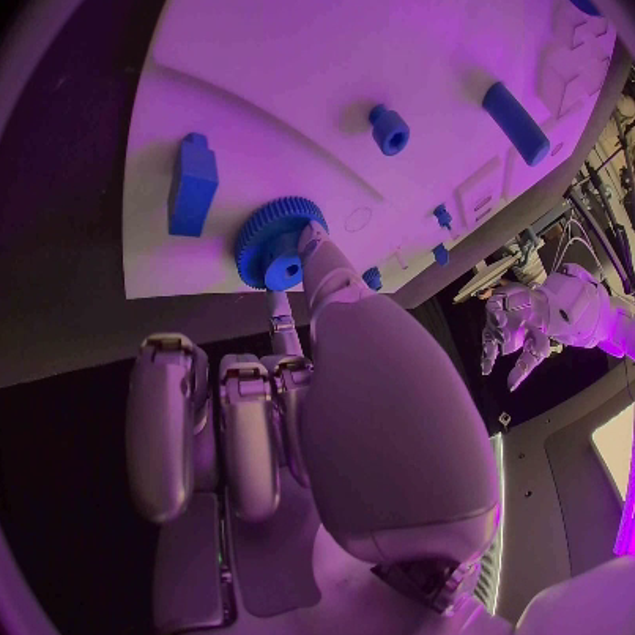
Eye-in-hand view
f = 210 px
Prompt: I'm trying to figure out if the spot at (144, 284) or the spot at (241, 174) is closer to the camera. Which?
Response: the spot at (241, 174)

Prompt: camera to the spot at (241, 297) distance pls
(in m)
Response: roughly 0.177 meters

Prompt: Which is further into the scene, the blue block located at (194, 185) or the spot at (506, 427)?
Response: the spot at (506, 427)

